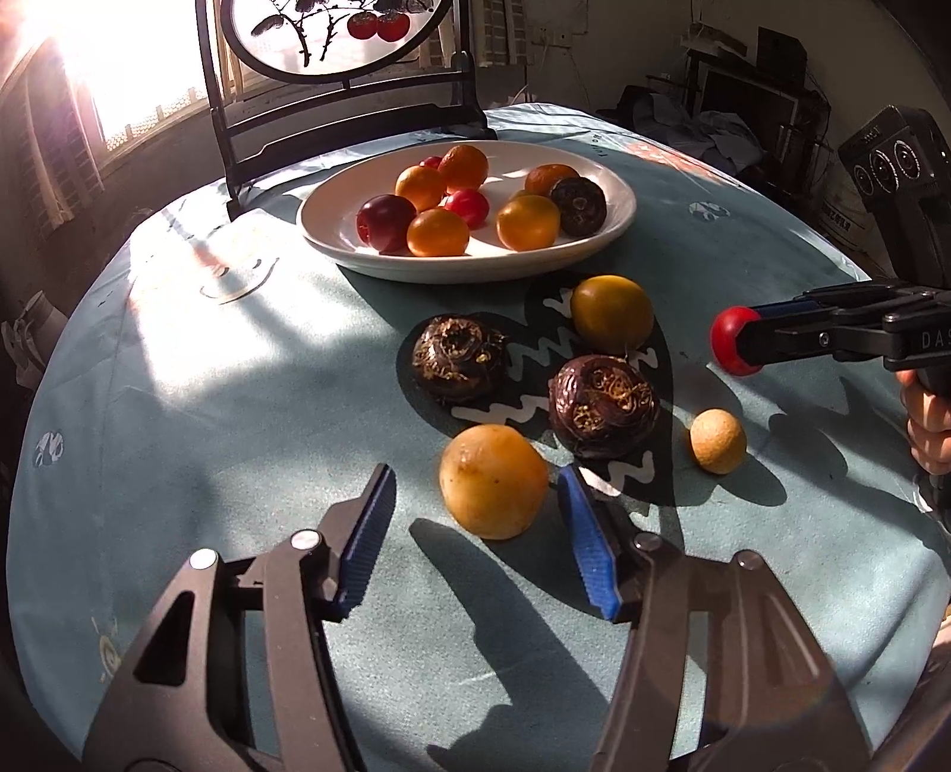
With the camera held level facing north, which way from centre lies the small tan fruit near (718, 441), west or east?
a: east
b: west
a: east
From the point of view of a person staring straight into this camera, is the small tan fruit near (718, 441) toward their right or left?
a: left
b: right
a: left
Which has less clearance from the photo's top edge, the small tan fruit near (718, 441) or the yellow-green fruit near (613, 313)?
a: the small tan fruit
b: the yellow-green fruit
b: the yellow-green fruit
Calling sorted(objects, key=lambda o: o.y) on pixel coordinates with y pointing down, which is first, the small tan fruit near (718, 441) or the yellow-green fruit near (613, 313)?
a: the small tan fruit
b: the yellow-green fruit
b: the yellow-green fruit
